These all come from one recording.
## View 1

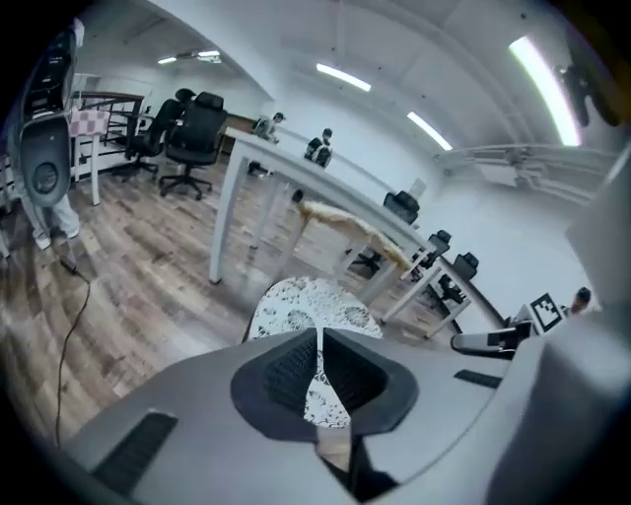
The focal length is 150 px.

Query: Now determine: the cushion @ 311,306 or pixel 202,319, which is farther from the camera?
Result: pixel 202,319
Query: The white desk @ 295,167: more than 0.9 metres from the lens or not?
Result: no
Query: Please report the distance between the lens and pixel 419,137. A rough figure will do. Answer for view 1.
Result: 3.1 metres
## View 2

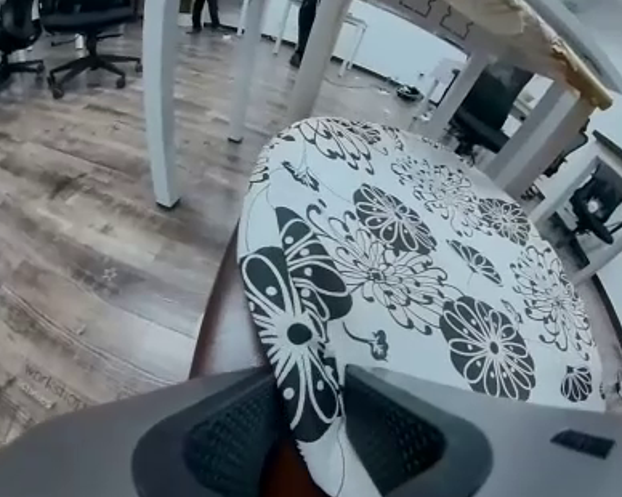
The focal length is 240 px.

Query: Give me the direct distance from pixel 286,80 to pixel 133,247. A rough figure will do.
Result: 2.0 metres
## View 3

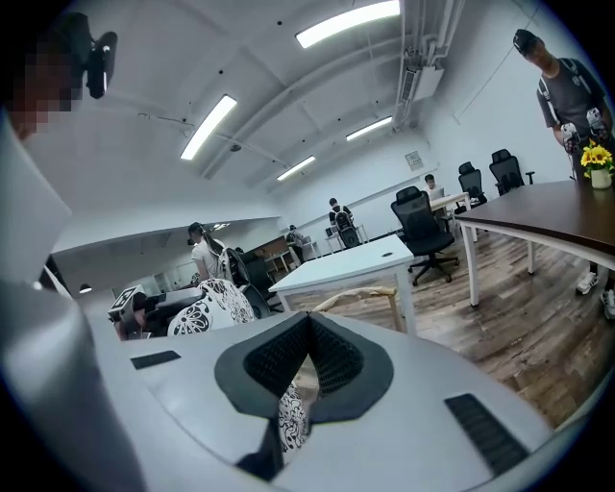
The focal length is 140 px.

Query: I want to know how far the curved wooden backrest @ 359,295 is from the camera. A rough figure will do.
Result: 0.6 metres
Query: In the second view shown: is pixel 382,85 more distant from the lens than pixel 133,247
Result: yes
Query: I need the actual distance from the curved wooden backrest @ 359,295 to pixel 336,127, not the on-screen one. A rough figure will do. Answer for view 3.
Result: 4.1 metres
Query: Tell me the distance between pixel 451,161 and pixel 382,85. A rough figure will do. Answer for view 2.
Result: 3.9 metres
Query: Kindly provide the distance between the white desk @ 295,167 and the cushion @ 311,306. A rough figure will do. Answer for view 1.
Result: 0.4 metres
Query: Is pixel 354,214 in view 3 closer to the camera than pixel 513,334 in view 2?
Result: no
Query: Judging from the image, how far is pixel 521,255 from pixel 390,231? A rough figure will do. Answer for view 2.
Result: 0.2 metres
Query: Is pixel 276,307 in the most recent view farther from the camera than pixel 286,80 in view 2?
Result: yes
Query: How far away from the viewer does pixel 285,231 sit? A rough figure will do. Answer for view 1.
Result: 1.7 metres
